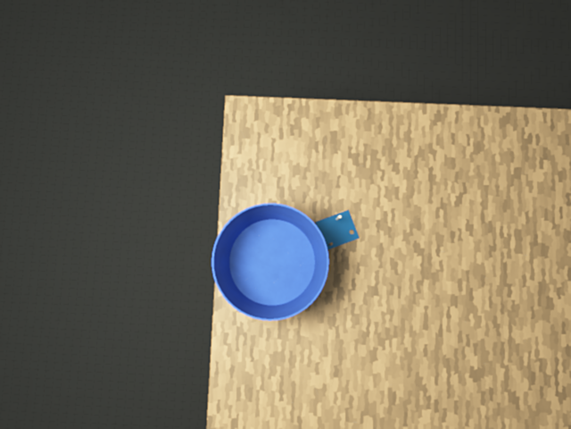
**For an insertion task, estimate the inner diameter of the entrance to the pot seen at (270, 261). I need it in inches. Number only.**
8

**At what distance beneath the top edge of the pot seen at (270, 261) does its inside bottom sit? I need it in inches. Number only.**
5

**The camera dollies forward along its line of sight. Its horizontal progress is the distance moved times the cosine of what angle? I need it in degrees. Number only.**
84

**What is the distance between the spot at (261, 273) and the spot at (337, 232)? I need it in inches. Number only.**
7

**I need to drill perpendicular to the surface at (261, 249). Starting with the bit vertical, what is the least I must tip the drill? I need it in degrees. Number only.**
0

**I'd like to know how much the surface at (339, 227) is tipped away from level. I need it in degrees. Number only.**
0

